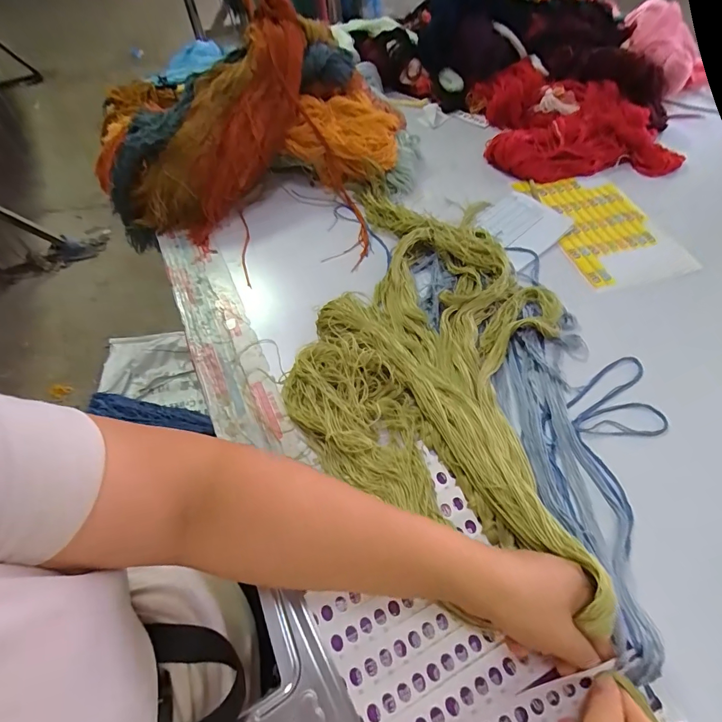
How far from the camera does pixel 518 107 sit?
2.430 ft

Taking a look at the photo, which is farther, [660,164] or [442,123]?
[442,123]

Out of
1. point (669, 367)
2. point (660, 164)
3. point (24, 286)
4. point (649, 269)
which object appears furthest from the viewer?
point (24, 286)

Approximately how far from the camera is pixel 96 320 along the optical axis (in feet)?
5.021

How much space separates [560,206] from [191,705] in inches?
29.16

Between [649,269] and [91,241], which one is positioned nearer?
[649,269]

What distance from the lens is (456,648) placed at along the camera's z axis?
0.329 meters

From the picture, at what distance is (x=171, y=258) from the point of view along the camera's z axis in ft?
2.023

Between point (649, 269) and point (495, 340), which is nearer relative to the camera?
point (495, 340)

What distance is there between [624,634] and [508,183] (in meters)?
0.627

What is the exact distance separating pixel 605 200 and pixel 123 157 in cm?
74.7

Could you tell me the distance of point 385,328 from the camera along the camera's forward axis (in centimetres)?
50.2

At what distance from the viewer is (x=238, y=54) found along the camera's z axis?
24.04 inches

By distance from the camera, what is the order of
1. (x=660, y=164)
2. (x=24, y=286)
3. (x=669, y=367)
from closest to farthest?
(x=669, y=367)
(x=660, y=164)
(x=24, y=286)

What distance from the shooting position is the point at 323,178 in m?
0.678

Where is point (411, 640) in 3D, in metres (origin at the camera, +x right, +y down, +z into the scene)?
(0.042, 0.230, 0.332)

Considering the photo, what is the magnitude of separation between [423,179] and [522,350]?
1.267 feet

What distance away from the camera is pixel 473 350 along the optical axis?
0.467 meters

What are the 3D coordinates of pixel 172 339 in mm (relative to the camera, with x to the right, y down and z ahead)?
(-576, -67, 1237)

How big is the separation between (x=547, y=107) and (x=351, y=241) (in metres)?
0.464

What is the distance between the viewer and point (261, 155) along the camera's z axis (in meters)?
0.633

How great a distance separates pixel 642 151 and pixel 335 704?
2.730 feet

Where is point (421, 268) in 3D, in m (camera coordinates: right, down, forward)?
(0.083, -0.129, 0.562)
